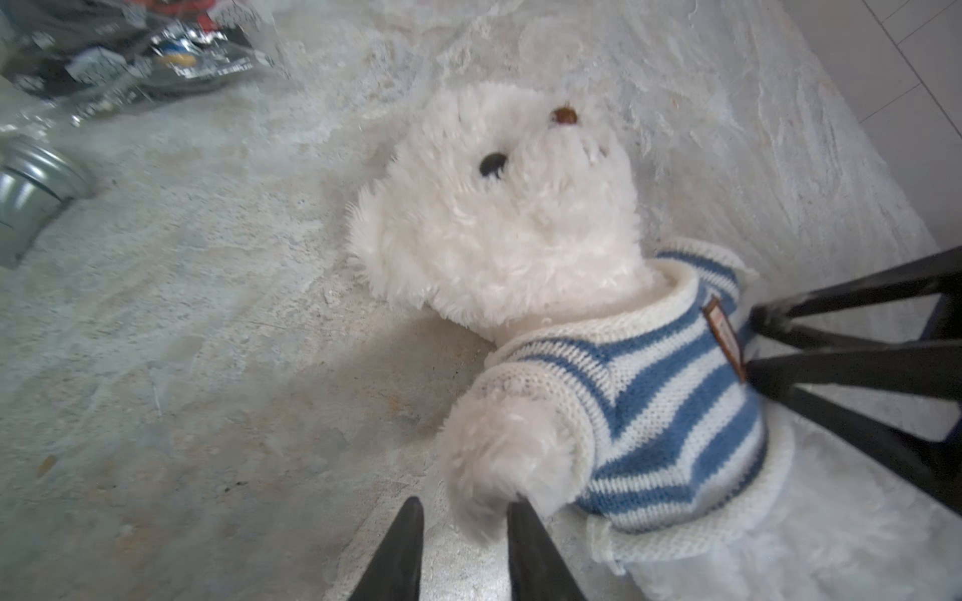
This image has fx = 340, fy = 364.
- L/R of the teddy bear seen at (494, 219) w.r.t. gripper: Right.
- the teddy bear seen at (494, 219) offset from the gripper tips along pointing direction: 86 millimeters.
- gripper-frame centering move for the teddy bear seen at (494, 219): Right by 15 millimeters and up by 59 millimeters.
